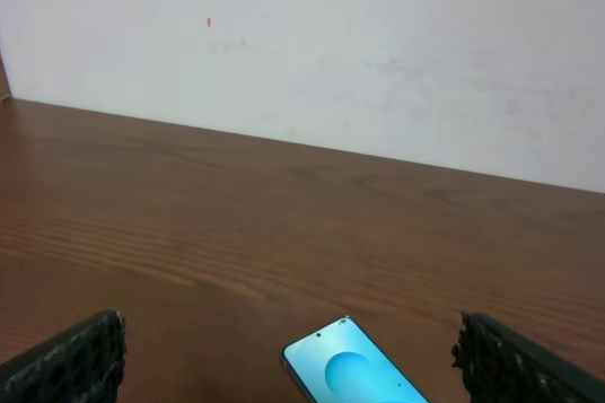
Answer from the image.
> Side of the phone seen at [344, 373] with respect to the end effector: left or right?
Looks like right.
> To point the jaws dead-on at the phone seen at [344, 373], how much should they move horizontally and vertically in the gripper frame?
Move the gripper 3.9 cm right and 15.0 cm down.
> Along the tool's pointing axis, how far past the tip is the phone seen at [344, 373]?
Estimated 10.9 cm.
